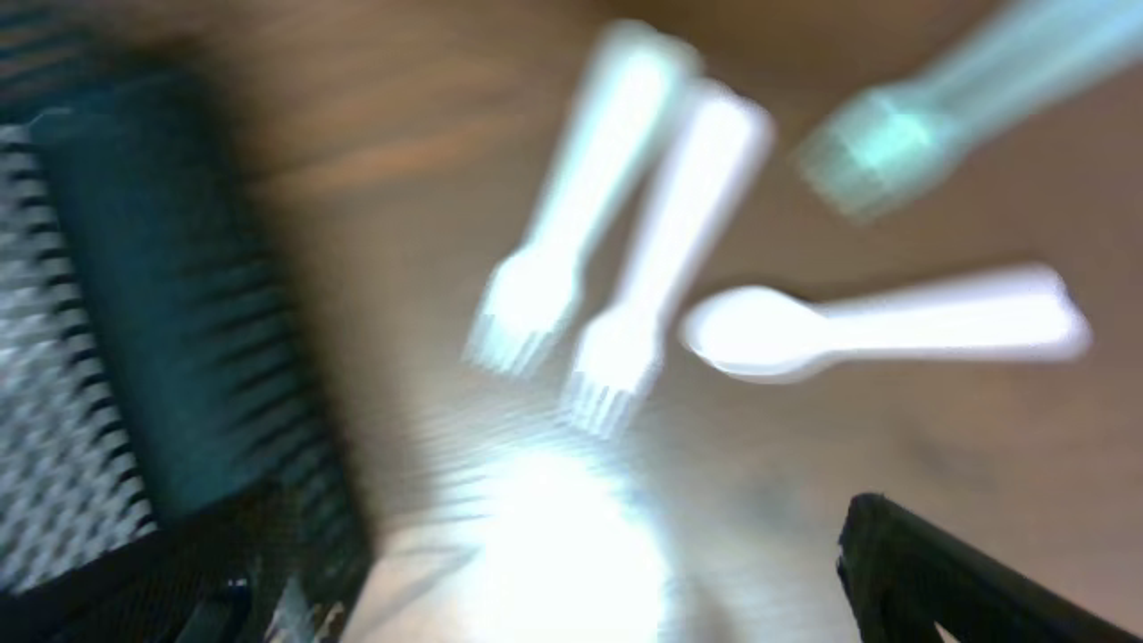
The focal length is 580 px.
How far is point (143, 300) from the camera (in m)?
0.278
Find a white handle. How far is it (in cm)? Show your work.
Location: (720, 149)
Endpoints: (645, 312), (741, 97)
Apparent span = sqrt((741 - 645)^2 + (312 - 97)^2) = 235 px
Actual span ≈ 10.0 cm
Depth = focal length * actual span / apparent span = 580 * 10.0 / 235 = 24.7 cm
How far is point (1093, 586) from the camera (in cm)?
26.8
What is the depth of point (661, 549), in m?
0.282
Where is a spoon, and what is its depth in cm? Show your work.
Location: (997, 315)
Endpoints: (683, 341), (1078, 310)
Apparent span = sqrt((1078 - 683)^2 + (341 - 310)^2) = 396 px
Actual span ≈ 16.9 cm
Depth = focal length * actual span / apparent span = 580 * 16.9 / 396 = 24.8 cm
